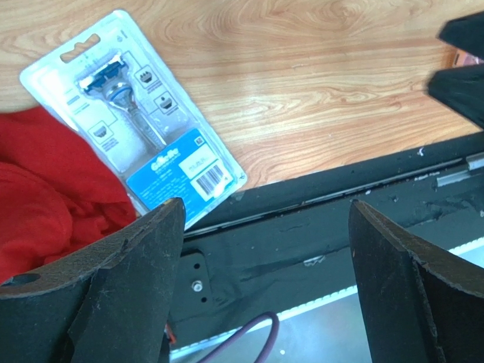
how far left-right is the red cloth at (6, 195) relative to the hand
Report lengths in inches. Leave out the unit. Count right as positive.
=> -8.0
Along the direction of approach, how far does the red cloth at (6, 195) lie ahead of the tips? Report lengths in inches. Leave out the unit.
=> 3.3
